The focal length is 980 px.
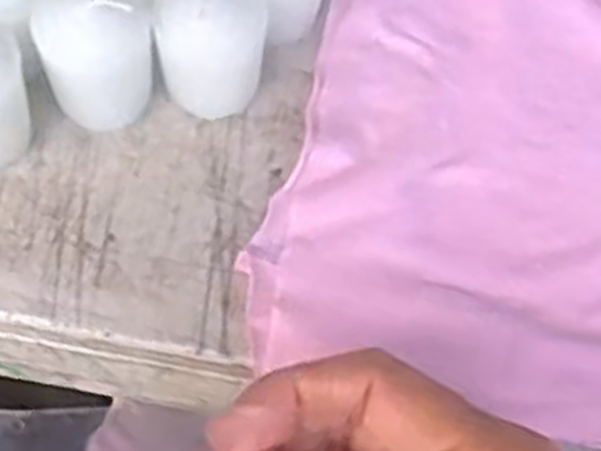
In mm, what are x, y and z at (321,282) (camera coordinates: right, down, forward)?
(7, 18, 311)

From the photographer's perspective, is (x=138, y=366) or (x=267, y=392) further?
(x=138, y=366)

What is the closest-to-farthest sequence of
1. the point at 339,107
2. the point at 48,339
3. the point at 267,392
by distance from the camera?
the point at 267,392 < the point at 48,339 < the point at 339,107

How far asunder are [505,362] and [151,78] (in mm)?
152

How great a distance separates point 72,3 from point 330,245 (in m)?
0.113

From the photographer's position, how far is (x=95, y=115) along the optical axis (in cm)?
33.4

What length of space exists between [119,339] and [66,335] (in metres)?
0.017

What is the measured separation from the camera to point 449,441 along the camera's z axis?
0.730 feet

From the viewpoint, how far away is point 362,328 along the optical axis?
30.6 cm

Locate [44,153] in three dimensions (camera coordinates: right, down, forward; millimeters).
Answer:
(-88, -25, 331)

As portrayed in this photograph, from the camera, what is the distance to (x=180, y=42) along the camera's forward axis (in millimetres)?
316

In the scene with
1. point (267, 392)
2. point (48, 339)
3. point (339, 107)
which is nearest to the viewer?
point (267, 392)

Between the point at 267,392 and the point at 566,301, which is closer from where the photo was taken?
the point at 267,392

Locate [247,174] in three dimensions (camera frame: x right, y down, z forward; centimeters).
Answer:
(-1.8, -1.7, 33.2)

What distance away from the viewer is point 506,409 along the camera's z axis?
29.8 cm

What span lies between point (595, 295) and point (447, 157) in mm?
66

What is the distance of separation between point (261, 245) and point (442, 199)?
0.207 ft

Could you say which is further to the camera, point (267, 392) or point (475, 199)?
point (475, 199)

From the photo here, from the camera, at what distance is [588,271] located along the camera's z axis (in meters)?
0.320

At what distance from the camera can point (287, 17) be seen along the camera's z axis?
13.37 inches

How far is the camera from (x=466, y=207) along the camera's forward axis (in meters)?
0.327

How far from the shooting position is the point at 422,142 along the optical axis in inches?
13.26

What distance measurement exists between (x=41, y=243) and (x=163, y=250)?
0.040 meters
